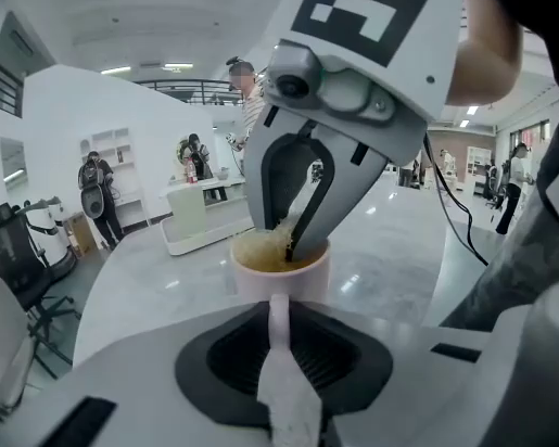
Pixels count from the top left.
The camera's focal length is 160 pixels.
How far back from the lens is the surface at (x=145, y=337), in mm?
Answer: 131
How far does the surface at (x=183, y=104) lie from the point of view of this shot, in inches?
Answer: 98.9
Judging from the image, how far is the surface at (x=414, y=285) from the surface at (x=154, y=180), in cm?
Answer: 341.0
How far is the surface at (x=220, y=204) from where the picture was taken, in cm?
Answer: 56.3
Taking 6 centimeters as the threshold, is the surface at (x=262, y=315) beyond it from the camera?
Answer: Yes
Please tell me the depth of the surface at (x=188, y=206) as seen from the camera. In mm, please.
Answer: 321
